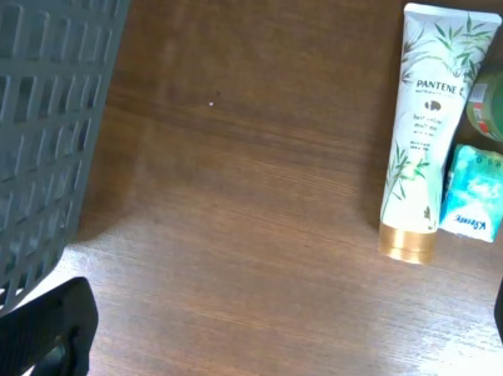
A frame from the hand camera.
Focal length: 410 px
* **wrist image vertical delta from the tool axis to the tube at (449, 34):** 1.6 cm up
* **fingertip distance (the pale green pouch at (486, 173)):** 28.7 cm
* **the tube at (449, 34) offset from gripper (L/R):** 12.1 cm to the right
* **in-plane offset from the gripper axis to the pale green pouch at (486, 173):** 15.5 cm to the right; 8.9 cm down
